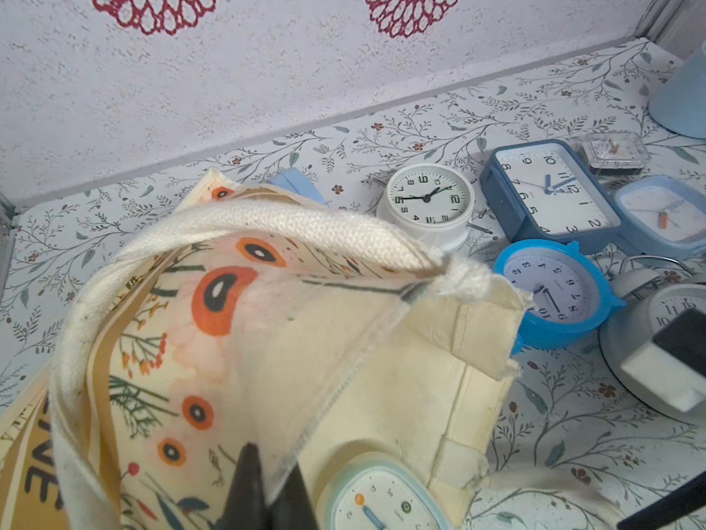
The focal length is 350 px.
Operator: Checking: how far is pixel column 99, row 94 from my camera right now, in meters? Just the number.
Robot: 0.436
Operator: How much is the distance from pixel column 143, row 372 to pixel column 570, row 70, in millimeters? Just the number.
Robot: 782
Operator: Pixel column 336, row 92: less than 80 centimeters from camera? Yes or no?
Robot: yes
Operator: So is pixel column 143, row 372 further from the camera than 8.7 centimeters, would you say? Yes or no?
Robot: yes
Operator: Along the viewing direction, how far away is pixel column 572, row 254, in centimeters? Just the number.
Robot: 43.4
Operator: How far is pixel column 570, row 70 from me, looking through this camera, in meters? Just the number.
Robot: 0.681
